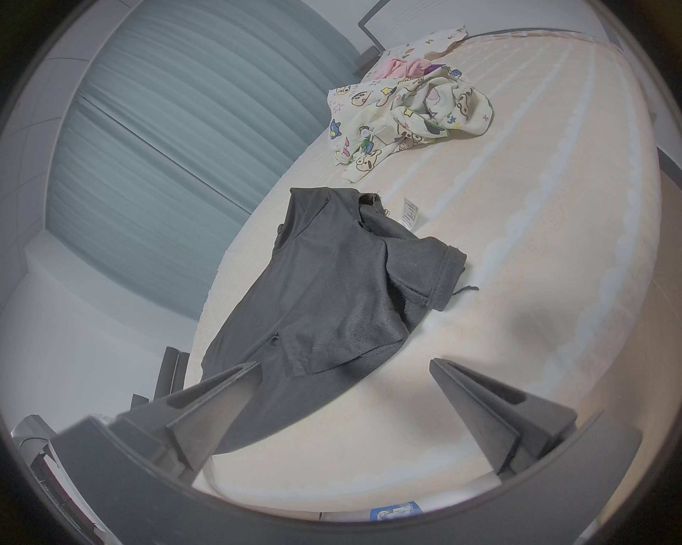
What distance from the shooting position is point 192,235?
1.46 metres

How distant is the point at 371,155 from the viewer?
0.27m

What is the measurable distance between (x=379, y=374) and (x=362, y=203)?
0.19 m

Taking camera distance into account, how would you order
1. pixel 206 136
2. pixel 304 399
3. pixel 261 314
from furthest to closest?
pixel 206 136 → pixel 261 314 → pixel 304 399

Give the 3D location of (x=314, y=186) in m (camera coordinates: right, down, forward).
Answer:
(-0.067, -0.224, 0.451)

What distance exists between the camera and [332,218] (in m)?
0.28

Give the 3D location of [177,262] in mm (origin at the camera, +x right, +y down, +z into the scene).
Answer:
(-1721, -113, 1538)

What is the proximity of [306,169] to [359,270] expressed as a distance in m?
0.65

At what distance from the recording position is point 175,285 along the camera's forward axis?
65.51 inches

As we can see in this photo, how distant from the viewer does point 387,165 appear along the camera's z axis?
0.849ft

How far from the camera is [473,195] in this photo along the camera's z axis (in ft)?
0.45

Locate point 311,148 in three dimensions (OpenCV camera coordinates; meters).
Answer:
(-0.172, -0.733, 0.950)

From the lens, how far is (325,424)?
12.5 cm

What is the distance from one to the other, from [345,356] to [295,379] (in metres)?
0.07

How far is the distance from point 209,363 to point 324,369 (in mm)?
383

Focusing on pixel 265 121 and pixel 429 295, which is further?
pixel 265 121

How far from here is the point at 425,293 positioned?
104 mm

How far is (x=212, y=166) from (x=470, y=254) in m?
1.81

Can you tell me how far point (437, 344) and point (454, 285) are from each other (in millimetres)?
41

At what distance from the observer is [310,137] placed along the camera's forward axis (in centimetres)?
132.2

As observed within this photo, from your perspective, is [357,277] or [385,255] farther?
[357,277]

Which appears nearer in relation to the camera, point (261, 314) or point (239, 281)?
point (261, 314)

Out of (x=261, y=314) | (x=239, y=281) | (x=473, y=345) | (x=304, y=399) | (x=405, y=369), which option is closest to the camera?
(x=473, y=345)
